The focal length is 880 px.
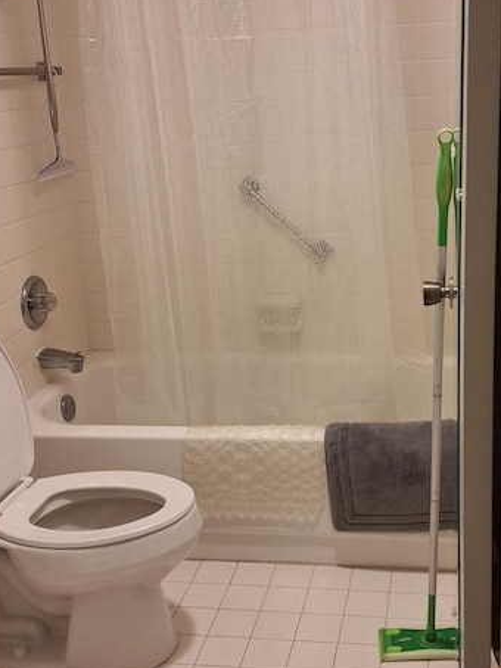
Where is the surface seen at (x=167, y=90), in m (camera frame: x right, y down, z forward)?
(-0.24, -0.71, 2.58)

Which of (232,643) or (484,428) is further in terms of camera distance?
(232,643)

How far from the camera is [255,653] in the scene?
232 centimetres

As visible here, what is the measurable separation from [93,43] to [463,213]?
5.97 ft

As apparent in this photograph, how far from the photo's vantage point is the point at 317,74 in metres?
2.50

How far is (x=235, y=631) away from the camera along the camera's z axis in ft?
7.93

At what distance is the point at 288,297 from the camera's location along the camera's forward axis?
2718 millimetres

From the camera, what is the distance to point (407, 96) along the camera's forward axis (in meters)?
2.91

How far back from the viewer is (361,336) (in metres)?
2.68

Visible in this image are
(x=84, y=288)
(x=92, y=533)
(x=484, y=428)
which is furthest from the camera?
(x=84, y=288)

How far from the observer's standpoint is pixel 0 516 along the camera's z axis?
7.34 feet

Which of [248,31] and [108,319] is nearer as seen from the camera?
[248,31]

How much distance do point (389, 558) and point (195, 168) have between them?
130 centimetres

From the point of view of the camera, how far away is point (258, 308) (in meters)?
2.75

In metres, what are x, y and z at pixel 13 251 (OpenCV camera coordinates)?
(-0.74, -0.26, 2.87)

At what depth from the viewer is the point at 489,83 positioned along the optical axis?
0.92m

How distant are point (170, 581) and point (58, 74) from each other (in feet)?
5.60

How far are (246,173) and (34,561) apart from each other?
122 cm

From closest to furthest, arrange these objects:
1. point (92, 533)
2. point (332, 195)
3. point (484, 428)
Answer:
point (484, 428) < point (92, 533) < point (332, 195)

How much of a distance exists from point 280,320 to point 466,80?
1810mm

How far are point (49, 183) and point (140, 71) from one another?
2.31ft

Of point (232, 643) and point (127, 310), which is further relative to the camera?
point (127, 310)

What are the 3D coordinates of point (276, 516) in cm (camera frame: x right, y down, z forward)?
(8, 54, 266)
